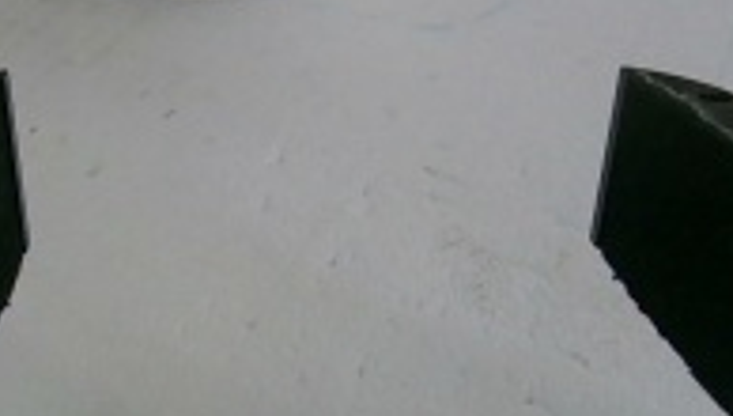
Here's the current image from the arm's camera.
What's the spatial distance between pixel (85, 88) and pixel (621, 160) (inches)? 8.0 inches.
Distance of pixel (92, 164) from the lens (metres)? 0.240 metres.
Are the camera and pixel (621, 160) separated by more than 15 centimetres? No.
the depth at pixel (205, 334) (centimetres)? 20.0 centimetres.
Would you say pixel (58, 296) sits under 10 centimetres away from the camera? No.
